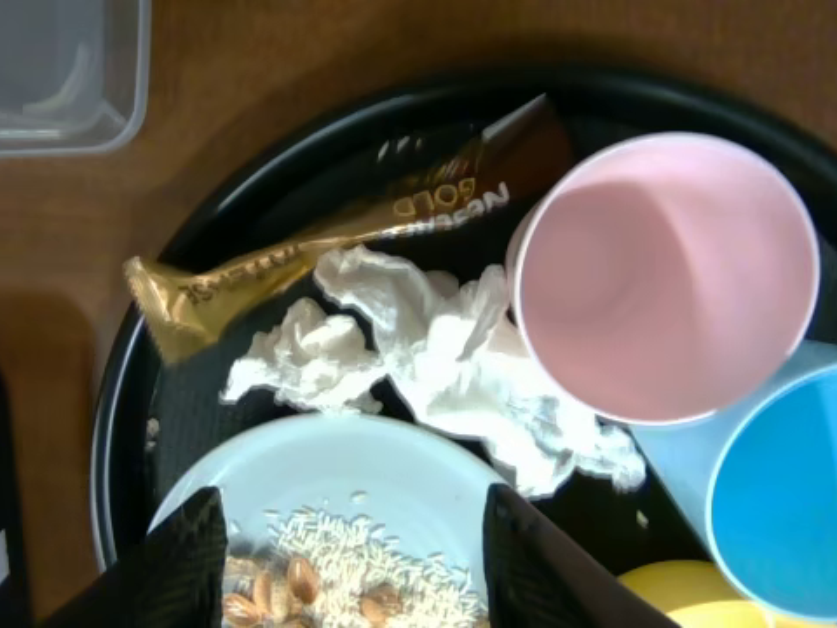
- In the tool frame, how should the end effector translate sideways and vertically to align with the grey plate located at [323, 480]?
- Left by 1.5 centimetres and down by 10.2 centimetres.
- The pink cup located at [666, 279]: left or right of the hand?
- Right.
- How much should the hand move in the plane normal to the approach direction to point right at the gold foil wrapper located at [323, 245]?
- Left by 1.2 centimetres and up by 0.6 centimetres.
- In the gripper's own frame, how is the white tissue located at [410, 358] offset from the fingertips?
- Right by 1.9 centimetres, down by 3.2 centimetres and forward by 10.6 centimetres.
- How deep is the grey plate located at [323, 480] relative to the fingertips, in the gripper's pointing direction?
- Approx. 12.0 centimetres.
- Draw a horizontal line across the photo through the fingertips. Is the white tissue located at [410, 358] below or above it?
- Above.
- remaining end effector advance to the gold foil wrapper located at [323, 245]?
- Approx. 12.2 centimetres.
